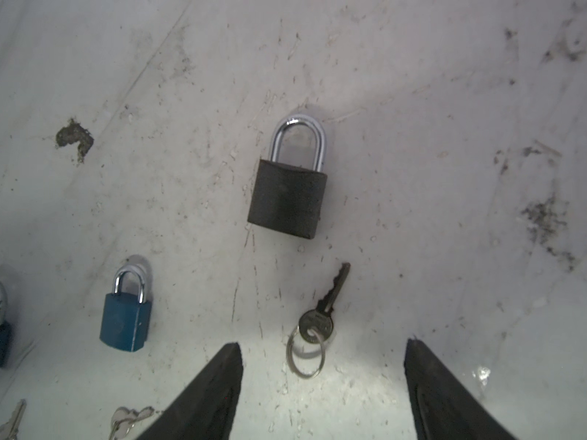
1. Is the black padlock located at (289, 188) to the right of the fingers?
Nope
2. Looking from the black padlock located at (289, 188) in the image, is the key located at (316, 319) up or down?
Down
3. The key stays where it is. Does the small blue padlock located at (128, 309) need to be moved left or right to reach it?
Right
